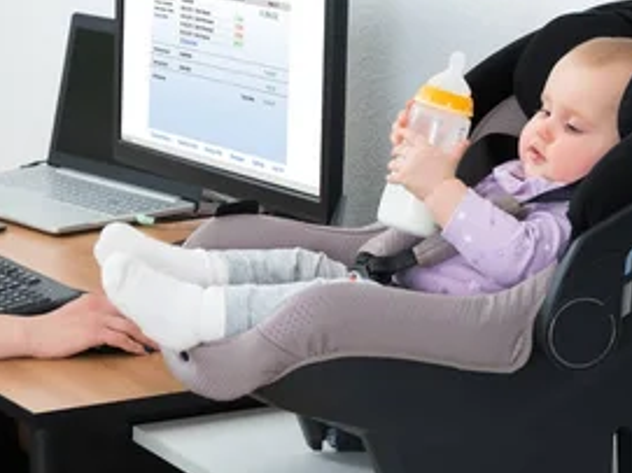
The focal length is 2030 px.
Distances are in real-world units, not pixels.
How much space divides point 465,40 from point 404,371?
0.72 meters

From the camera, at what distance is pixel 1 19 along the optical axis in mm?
3343

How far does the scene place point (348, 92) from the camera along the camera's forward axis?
2.49 m

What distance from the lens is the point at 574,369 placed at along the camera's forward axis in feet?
5.41

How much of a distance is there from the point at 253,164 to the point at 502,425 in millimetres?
776

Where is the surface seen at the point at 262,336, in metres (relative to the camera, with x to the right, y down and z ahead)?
(-0.04, 0.08, 1.59)

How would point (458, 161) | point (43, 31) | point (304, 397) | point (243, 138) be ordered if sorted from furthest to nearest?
point (43, 31) → point (243, 138) → point (458, 161) → point (304, 397)

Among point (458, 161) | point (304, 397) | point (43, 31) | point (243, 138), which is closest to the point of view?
point (304, 397)

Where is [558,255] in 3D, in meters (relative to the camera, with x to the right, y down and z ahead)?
(0.21, 0.02, 1.74)

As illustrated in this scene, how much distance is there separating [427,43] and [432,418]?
2.55 feet

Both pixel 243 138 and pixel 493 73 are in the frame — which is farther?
pixel 243 138

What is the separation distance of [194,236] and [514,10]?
0.47m

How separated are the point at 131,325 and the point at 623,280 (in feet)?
1.94

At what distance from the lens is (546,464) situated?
1.69m

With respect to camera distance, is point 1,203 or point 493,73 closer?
point 493,73

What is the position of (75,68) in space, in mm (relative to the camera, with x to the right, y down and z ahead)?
(-329, -230, 2764)

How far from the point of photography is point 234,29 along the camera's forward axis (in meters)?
2.35

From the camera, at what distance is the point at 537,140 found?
178 centimetres

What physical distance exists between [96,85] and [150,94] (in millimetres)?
237

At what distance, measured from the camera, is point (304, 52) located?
2.25 meters

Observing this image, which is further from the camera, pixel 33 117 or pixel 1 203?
pixel 33 117

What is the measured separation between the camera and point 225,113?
2394mm

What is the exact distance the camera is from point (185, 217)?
100 inches
